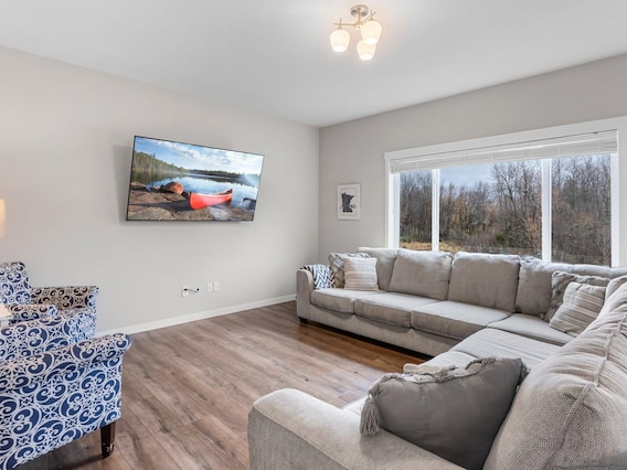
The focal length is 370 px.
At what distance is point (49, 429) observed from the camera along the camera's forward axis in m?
1.68

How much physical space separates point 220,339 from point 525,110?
3845 millimetres

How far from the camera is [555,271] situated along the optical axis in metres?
2.98

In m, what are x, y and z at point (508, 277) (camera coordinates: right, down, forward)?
(1.75, 0.38, 3.27)

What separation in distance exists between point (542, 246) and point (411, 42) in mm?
2383

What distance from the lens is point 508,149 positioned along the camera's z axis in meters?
3.80

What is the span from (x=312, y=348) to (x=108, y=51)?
321 cm

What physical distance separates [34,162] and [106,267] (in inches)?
44.8

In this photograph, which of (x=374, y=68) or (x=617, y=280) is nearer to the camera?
(x=617, y=280)

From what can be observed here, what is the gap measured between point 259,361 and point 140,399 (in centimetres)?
97

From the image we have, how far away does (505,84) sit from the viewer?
12.4 ft

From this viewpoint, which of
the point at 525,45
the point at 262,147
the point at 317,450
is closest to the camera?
the point at 317,450

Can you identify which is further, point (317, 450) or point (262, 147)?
point (262, 147)

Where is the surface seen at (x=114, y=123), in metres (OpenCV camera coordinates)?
(-2.02, -1.14, 3.76)

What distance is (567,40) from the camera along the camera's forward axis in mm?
2856

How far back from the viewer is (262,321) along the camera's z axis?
4.38 metres

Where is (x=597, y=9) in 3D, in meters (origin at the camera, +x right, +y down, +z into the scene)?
(1.90, -1.51, 2.43)

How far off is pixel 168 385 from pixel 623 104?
14.3ft

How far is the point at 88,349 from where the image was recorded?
1.70 m

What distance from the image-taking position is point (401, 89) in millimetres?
3974

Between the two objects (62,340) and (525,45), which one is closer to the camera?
(62,340)

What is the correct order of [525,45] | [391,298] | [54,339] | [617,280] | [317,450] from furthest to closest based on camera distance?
[391,298]
[525,45]
[617,280]
[54,339]
[317,450]

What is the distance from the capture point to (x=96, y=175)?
3676 mm
